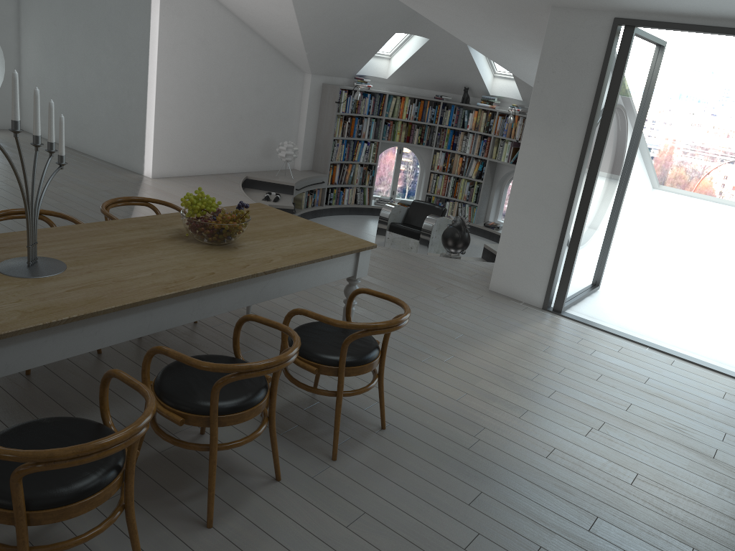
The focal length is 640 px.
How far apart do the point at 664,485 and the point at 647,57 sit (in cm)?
1807

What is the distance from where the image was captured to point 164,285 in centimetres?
272

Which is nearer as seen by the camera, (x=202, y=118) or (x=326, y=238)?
(x=326, y=238)

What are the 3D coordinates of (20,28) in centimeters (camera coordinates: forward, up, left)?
(939, 337, 512)

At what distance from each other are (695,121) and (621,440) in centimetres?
1942

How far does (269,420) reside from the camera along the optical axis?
275 centimetres

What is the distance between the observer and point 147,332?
8.74ft

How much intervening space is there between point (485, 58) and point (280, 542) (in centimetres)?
869

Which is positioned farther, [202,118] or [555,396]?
[202,118]

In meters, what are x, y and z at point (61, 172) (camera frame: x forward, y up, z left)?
(7.63, 1.01, 3.67)

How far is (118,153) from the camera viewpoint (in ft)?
27.5

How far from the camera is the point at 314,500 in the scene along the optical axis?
2758 millimetres

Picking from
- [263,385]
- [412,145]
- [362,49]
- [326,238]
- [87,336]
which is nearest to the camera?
[87,336]

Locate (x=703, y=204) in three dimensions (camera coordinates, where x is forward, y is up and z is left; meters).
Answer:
(8.19, 0.67, -4.32)

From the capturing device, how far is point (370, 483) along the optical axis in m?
2.93

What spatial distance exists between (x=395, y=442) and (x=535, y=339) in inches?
77.7

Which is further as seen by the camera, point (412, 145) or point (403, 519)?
point (412, 145)

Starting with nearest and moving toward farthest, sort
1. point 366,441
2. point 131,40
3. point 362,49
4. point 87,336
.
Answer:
1. point 87,336
2. point 366,441
3. point 131,40
4. point 362,49

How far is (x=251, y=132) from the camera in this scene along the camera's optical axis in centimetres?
914

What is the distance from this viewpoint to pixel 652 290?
656 centimetres

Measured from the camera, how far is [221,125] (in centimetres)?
867

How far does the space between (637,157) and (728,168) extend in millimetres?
14741

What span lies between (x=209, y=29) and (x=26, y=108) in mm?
3590
